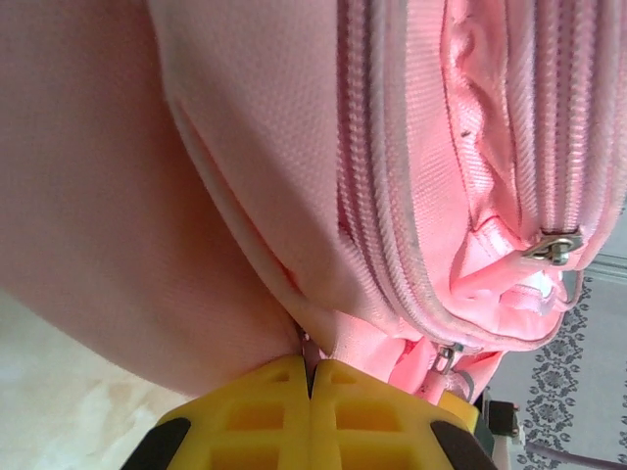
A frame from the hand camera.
closest to cam between the spot at pixel (112, 164) and the spot at pixel (546, 253)?
The spot at pixel (112, 164)

closest to cam between the spot at pixel (619, 379) and the spot at pixel (451, 230)?
The spot at pixel (451, 230)

closest to cam between the spot at pixel (214, 449) and the spot at pixel (73, 384)?
The spot at pixel (214, 449)

I need the actual distance from the spot at pixel (214, 449) to the spot at pixel (112, 164), not the on-screen one.
5.3 cm

What's the z-distance of the spot at pixel (397, 190) from the camera?
6.5 cm

Between the spot at pixel (451, 230) and the spot at pixel (73, 384), how far is it?
11.2 cm

